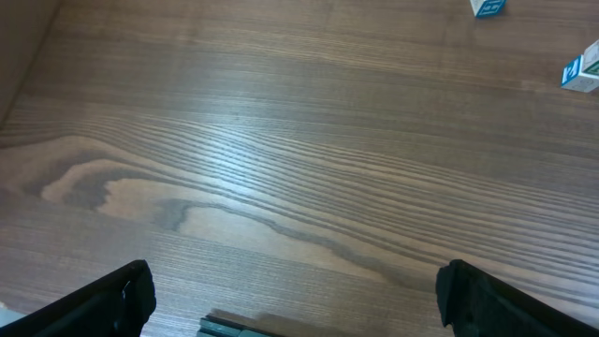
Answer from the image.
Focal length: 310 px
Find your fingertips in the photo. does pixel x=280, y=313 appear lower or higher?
Pixel x=280, y=313 is lower in the photo.

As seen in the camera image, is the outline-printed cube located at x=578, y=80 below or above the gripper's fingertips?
In the camera image, the outline-printed cube located at x=578, y=80 is above the gripper's fingertips.

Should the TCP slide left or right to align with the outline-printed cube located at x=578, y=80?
The side of the gripper that the outline-printed cube located at x=578, y=80 is on is the right.

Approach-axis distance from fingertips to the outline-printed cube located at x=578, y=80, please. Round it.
The approach depth from the fingertips to the outline-printed cube located at x=578, y=80 is about 30 cm.

